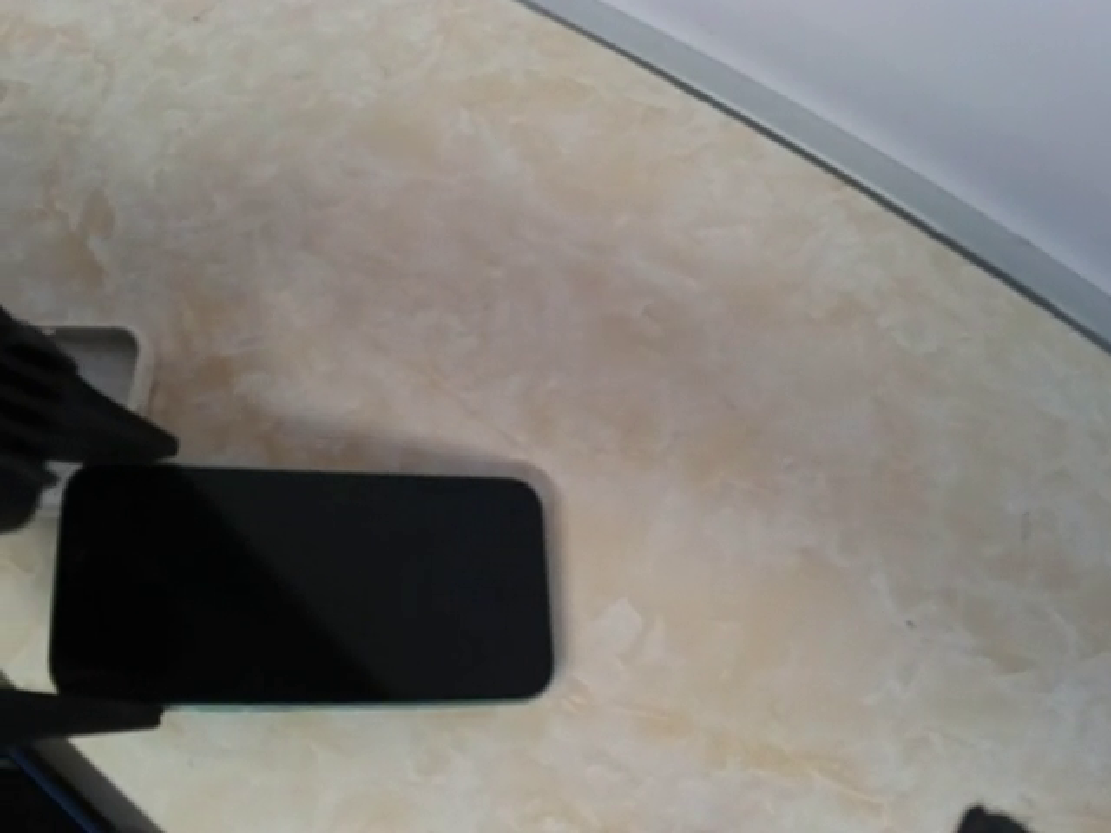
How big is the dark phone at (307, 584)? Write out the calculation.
True size ≈ 14.8 cm
Edge pixels: (56, 584), (547, 584)
Apparent size = 547 − 56 = 491 px
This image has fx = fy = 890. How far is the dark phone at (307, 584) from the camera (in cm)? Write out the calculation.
Distance = focal length × true size / apparent size = 890 × 14.8 / 491 = 26.8 cm
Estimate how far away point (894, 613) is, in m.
0.276
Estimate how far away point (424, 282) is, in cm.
32.5
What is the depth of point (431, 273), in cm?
32.6
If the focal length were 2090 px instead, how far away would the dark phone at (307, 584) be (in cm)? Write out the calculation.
Distance = focal length × true size / apparent size = 2090 × 14.8 / 491 = 63.0 cm
